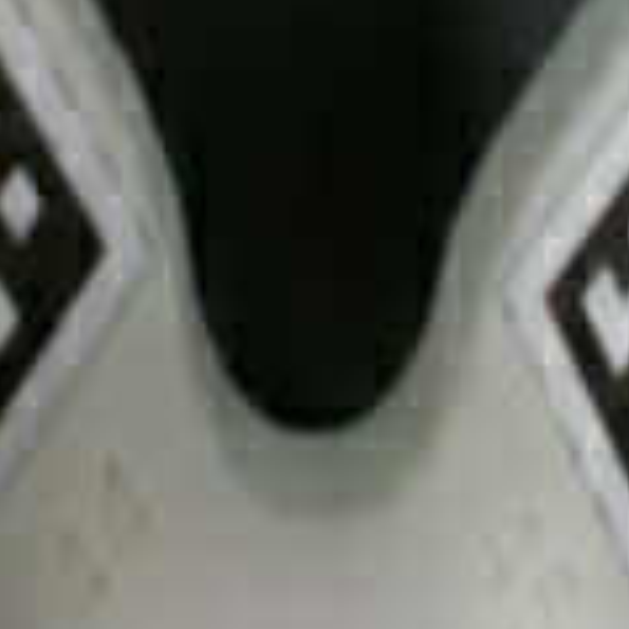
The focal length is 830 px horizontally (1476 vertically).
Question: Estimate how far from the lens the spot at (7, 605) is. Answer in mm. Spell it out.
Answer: sixty-seven millimetres

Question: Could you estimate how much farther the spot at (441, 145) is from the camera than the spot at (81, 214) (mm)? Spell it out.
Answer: forty-four millimetres

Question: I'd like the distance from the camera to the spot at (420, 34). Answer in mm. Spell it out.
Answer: one hundred three millimetres

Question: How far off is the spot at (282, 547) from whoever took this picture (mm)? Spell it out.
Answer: seventy-three millimetres

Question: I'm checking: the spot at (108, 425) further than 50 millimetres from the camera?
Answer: yep

